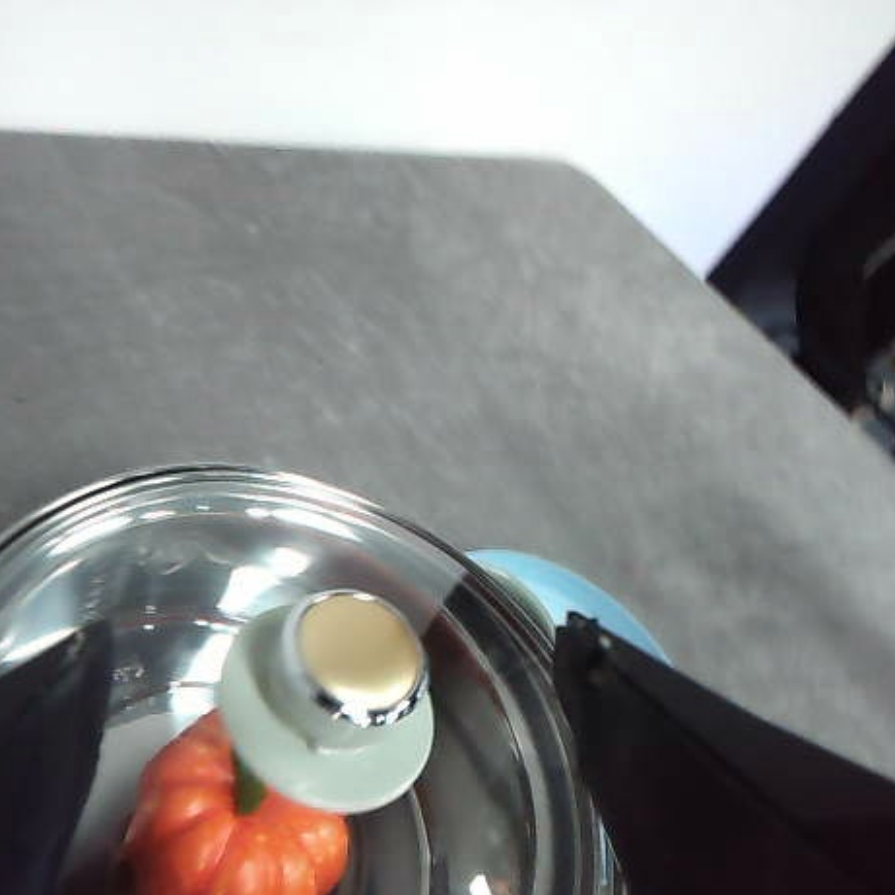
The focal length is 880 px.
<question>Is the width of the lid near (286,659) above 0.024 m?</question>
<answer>Yes.</answer>
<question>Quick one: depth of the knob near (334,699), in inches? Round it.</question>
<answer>Around 9 in.</answer>
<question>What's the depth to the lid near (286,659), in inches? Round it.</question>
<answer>Roughly 10 in from the viewpoint.</answer>
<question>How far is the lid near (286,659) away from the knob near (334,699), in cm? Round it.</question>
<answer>They're about 2 cm apart.</answer>
